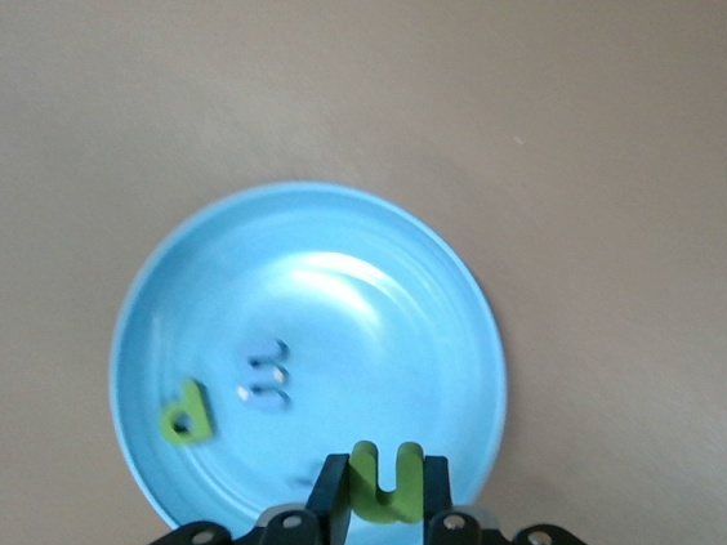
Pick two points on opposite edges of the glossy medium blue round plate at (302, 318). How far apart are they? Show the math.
Actual size ~ 19.6 cm
Edge pixels: (111, 381), (495, 326)
Size in the image = sqrt((495 - 111)**2 + (381 - 326)**2) = 388 px
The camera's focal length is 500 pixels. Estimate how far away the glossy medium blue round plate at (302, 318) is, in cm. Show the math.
Distance = focal length * actual size / size in the image = 500 * 19.6 / 388 = 25.3 cm
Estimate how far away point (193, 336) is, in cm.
27.0
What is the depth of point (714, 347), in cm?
25.8
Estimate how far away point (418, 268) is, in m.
0.255
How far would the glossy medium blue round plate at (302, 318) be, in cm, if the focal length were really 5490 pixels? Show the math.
Distance = focal length * actual size / size in the image = 5490 * 19.6 / 388 = 277.3 cm
